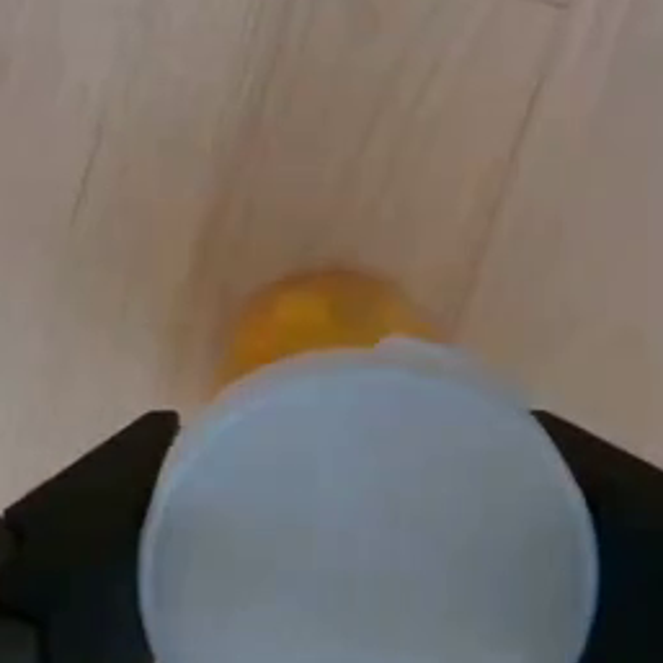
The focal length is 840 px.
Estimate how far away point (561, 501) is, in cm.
7.6
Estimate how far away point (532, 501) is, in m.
0.077
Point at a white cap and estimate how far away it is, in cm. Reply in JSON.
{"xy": [370, 566], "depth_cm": 7.9}
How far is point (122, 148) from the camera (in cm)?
14.4
